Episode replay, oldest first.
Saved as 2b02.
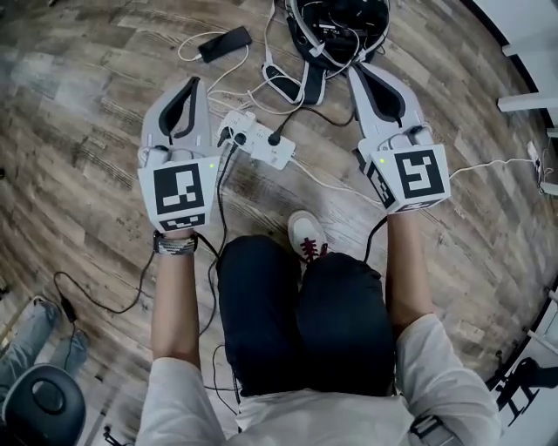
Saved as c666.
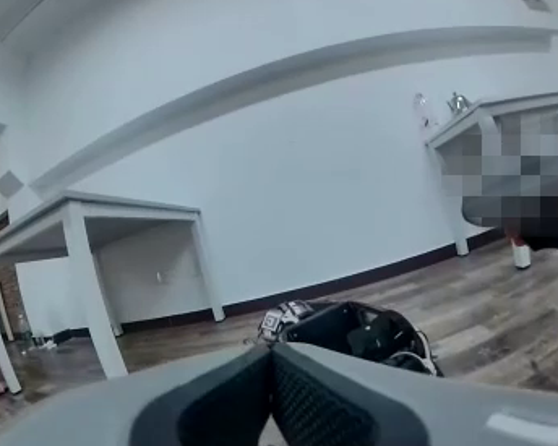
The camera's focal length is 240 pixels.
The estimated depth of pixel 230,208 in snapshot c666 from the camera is 5 feet.
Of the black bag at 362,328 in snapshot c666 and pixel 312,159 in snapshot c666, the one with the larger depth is pixel 312,159 in snapshot c666.
